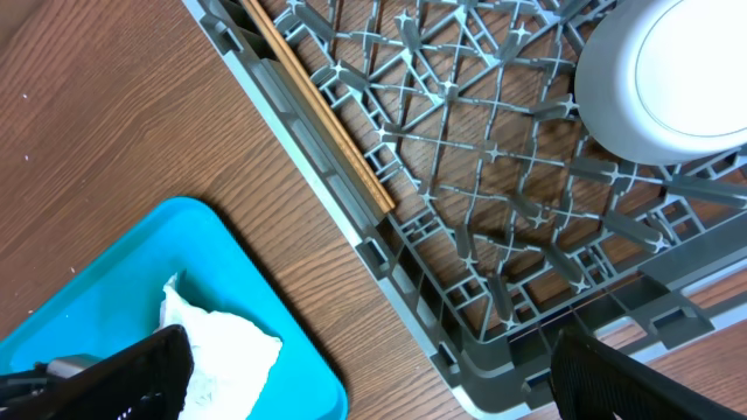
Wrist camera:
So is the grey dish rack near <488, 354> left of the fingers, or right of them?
right
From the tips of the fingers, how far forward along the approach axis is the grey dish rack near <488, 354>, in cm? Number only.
17.5
